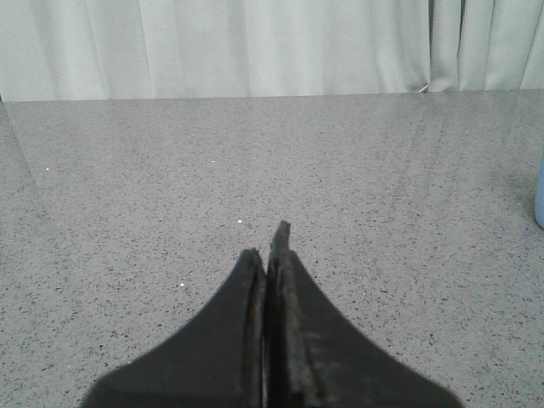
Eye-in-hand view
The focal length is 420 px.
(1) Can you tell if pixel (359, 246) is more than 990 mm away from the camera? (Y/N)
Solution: N
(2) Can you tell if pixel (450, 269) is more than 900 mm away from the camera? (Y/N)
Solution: N
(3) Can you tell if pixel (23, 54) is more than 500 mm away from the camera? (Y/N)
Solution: Y
